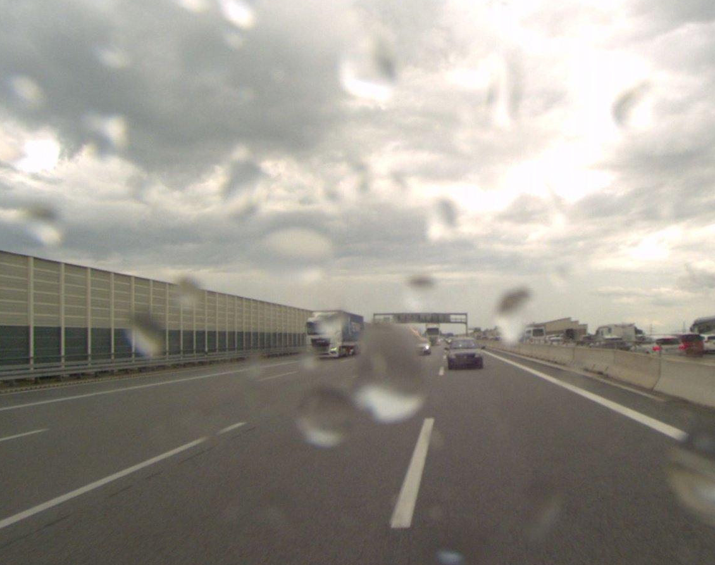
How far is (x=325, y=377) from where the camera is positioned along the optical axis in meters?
24.4

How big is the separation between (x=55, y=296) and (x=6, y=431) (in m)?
17.7

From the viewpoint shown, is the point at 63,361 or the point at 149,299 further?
the point at 149,299

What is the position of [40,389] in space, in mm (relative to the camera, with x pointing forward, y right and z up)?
(24492, -12072, -4300)

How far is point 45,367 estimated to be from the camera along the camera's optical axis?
26068mm

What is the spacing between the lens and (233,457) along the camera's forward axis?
8.44m

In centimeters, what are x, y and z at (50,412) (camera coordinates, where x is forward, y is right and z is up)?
(1583, -761, -339)

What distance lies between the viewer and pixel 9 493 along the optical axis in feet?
23.6

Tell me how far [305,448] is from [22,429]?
23.7 ft

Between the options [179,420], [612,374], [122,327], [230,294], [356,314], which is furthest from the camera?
[356,314]

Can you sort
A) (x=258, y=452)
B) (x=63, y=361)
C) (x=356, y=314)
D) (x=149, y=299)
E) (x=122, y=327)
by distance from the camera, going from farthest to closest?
(x=356, y=314) → (x=149, y=299) → (x=122, y=327) → (x=63, y=361) → (x=258, y=452)

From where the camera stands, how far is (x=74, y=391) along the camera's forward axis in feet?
74.7

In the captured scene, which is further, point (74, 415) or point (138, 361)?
point (138, 361)

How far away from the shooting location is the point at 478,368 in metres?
24.9

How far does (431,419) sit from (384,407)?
2.40 m

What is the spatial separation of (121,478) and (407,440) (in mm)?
3979

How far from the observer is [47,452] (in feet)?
32.2

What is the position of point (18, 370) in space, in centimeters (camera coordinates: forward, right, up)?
(2458, -1285, -357)

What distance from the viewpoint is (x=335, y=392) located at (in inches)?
694

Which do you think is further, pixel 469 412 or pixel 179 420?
pixel 179 420

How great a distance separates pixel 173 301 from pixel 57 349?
11.4 metres

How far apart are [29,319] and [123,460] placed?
21105mm

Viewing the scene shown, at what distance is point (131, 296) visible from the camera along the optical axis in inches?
1381
